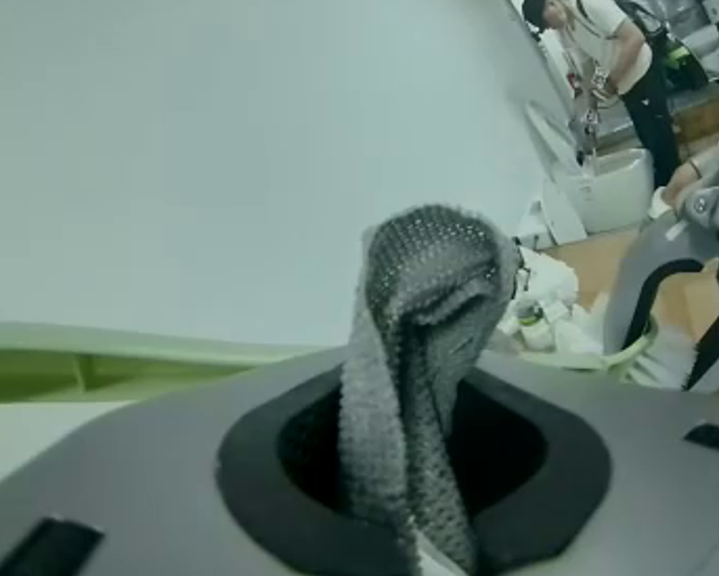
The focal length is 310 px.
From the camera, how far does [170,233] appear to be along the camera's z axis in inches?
20.24

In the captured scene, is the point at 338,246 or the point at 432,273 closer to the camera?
the point at 432,273

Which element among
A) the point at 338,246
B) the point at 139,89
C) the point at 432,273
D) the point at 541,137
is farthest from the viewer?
the point at 541,137

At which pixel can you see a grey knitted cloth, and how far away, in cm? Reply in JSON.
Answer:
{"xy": [420, 348], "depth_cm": 8.5}

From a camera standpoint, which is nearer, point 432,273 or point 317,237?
point 432,273

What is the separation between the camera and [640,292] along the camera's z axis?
15.3 centimetres

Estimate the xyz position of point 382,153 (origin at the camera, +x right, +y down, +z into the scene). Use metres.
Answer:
(0.060, -0.366, 0.810)

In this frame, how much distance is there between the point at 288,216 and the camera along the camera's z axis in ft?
2.110

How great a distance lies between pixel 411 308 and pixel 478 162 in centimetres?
123.7

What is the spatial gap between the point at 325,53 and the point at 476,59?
103.5 centimetres

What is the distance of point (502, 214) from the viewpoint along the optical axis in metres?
1.176

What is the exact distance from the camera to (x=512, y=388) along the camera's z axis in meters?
0.079

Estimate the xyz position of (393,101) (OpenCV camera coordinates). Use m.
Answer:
(0.096, -0.570, 0.848)

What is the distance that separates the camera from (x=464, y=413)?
8.8 centimetres

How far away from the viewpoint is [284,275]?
0.643 meters

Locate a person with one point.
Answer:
(598,55)

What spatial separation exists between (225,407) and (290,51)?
32.90 inches

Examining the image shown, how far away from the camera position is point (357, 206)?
2.461 ft

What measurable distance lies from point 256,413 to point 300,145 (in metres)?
0.685
